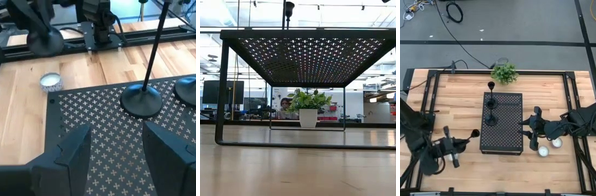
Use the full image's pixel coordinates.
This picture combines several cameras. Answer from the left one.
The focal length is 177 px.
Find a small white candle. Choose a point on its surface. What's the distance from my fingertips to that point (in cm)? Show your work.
Where the fingertips would meet: at (119, 129), depth ~ 10.9 cm
Small white candle: at (50, 82), depth ~ 49.3 cm
Forward = object depth - fingertip depth = 49.3 - 10.9 = 38.4 cm
Right of the fingertips ~ -15.4 cm
Down from the fingertips ~ -6.5 cm
Distance = sqrt(forward**2 + right**2 + down**2) = sqrt(38.4**2 + (-15.4)**2 + (-6.5)**2) = 41.9 cm
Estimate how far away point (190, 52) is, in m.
0.620
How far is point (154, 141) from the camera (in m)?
0.087
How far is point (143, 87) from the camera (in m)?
0.271
